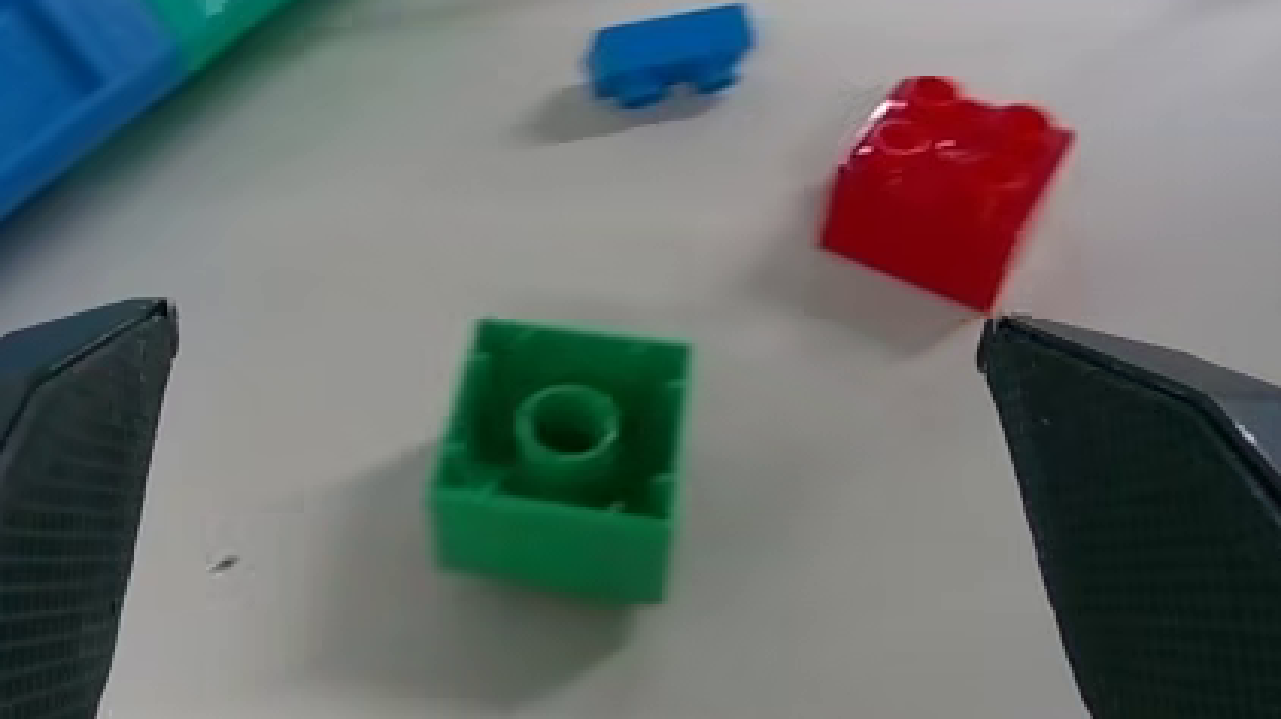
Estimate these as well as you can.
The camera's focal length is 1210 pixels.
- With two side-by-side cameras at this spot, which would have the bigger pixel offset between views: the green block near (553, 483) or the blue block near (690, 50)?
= the green block
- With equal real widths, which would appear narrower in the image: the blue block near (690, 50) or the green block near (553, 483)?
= the blue block
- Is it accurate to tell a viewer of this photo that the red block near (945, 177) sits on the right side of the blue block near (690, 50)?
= yes
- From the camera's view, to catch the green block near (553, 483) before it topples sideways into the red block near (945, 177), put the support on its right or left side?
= right
